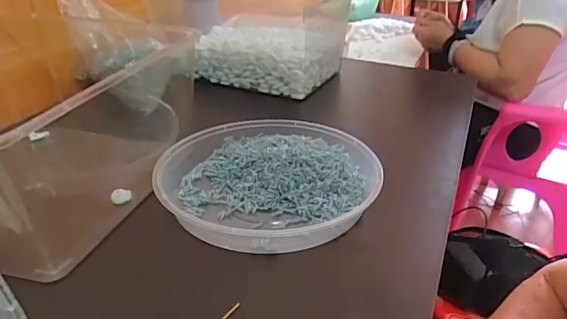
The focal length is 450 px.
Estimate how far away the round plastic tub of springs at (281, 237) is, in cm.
50.1
